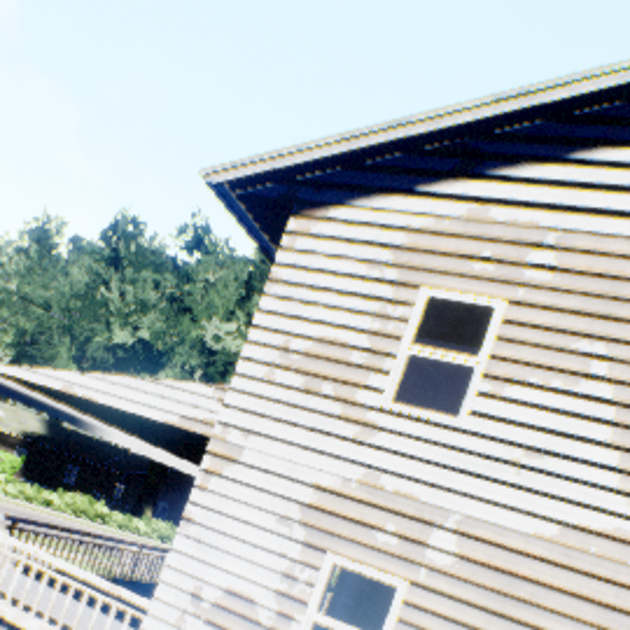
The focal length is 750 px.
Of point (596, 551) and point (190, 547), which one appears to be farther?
point (190, 547)

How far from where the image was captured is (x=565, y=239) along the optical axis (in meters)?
9.68

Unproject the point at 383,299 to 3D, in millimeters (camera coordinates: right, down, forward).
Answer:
(808, -119, 10081)

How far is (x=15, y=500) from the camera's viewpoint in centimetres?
3794

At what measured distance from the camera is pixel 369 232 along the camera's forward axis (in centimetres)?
1052

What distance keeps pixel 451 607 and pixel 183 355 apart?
39687mm

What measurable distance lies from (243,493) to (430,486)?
2374mm

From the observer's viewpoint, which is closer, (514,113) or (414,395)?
(514,113)

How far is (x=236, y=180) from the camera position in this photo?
1095 cm

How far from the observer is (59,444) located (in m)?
61.1

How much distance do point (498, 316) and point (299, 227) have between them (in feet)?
9.79

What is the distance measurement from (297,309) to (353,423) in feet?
5.97

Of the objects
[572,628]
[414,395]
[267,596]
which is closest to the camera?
[572,628]

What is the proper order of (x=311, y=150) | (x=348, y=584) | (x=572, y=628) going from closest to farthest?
1. (x=572, y=628)
2. (x=311, y=150)
3. (x=348, y=584)

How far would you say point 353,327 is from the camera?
33.0 feet

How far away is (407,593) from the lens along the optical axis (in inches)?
337

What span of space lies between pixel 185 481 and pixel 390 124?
5694cm

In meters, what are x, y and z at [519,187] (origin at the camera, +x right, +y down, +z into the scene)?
(2.34, -1.40, 10.11)

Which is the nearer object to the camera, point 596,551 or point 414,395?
point 596,551

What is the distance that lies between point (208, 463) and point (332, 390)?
1922 millimetres

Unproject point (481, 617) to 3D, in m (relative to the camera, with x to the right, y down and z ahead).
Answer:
(1.84, 3.36, 8.24)

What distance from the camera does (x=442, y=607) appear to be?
8.39 m

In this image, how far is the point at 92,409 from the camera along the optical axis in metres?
12.7
